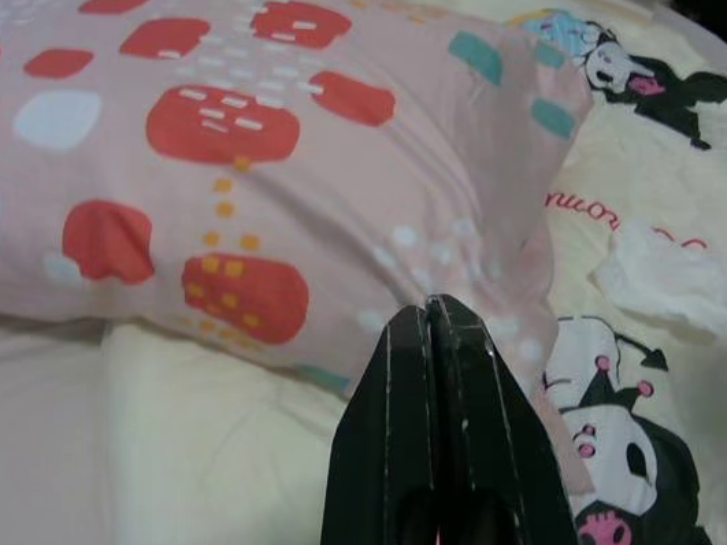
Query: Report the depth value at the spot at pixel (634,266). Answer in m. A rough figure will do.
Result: 0.44
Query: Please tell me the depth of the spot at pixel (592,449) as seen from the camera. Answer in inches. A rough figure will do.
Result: 14
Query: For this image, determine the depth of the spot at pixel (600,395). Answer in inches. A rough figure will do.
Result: 14
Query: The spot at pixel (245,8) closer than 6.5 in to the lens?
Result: no
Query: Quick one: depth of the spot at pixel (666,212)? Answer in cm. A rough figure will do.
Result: 48
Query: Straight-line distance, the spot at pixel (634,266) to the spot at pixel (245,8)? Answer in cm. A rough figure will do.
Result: 36
